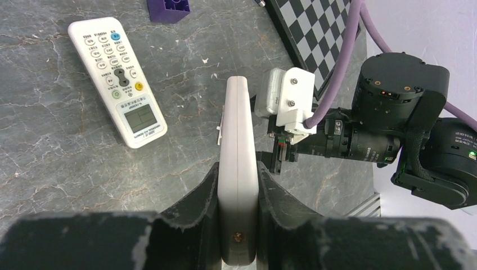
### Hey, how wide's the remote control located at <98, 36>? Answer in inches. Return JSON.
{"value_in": 2.0}

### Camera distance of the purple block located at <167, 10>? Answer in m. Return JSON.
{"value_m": 0.261}

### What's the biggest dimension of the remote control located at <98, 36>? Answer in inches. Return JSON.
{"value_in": 5.1}

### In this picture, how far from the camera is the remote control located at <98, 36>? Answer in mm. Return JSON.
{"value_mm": 232}

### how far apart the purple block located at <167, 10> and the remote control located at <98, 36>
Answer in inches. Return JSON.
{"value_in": 3.0}

